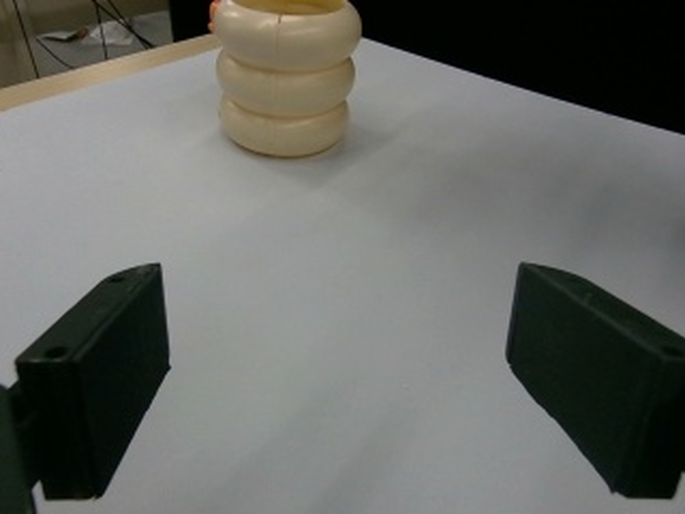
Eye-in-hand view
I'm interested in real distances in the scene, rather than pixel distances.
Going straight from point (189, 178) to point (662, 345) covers 29.8 centimeters.
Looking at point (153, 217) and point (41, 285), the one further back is point (153, 217).
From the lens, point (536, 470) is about 19.6 centimeters away.
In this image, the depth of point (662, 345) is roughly 7.4 centimeters.
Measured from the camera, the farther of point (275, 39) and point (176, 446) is point (275, 39).
